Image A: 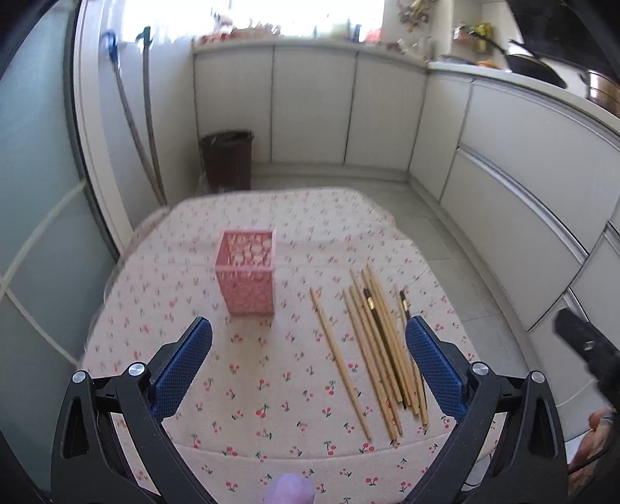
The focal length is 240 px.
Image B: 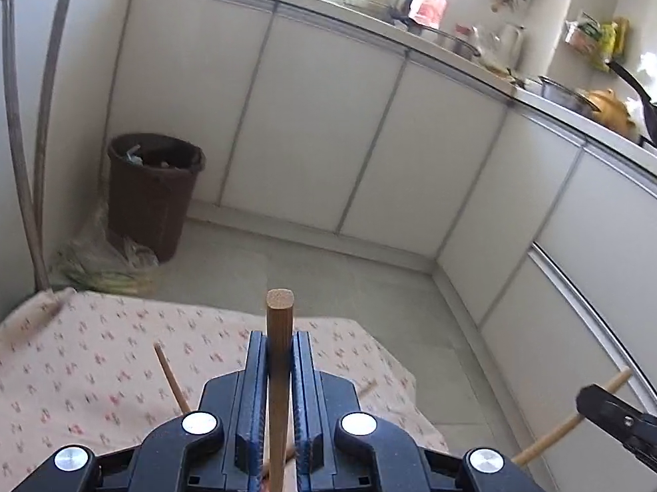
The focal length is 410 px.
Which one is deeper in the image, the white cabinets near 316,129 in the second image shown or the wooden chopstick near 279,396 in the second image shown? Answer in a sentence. The white cabinets lie farther out.
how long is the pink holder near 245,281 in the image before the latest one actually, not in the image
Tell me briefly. 123 mm, roughly.
